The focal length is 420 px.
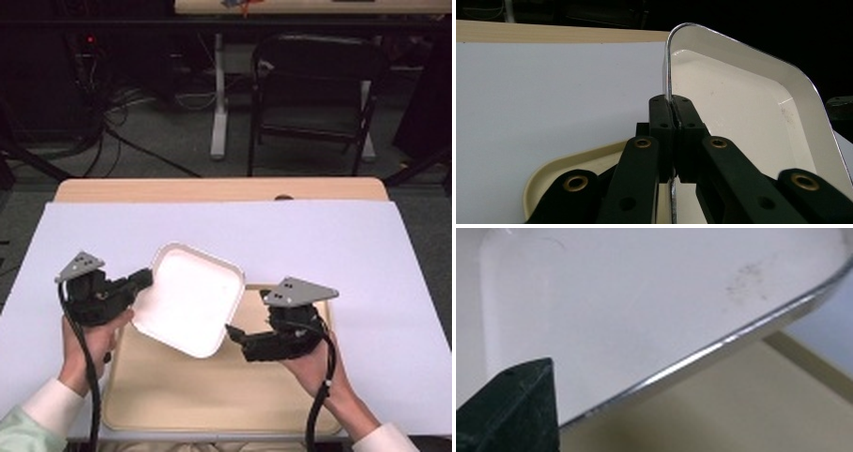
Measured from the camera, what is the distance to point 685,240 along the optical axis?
0.168 meters

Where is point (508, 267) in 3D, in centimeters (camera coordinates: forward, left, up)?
(21.3, 7.2, 3.6)

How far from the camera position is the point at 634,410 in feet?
0.791

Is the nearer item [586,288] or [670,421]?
[586,288]

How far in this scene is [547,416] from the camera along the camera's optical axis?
0.290 feet

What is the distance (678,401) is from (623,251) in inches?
3.91

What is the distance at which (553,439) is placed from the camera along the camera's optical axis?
3.62 inches

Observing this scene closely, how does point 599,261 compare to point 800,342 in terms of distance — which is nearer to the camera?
point 599,261

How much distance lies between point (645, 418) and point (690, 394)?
30mm

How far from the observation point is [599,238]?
19.1 centimetres

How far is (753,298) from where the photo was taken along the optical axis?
0.468ft

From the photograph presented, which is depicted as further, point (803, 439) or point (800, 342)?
point (800, 342)

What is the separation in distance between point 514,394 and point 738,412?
176 millimetres

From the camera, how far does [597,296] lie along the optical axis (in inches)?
6.93

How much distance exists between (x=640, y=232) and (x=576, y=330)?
0.164 ft

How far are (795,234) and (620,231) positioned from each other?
0.076m

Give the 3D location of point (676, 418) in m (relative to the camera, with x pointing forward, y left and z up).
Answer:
(0.235, -0.013, -0.044)

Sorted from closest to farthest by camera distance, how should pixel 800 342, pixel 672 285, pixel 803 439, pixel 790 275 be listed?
pixel 790 275
pixel 672 285
pixel 803 439
pixel 800 342

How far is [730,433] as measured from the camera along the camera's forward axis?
0.224m

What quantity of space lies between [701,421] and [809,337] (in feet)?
0.319

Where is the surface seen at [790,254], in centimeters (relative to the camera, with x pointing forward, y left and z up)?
(14.5, -4.8, 3.0)

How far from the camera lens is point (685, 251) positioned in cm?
16.6

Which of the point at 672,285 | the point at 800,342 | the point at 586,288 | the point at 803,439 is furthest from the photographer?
the point at 800,342
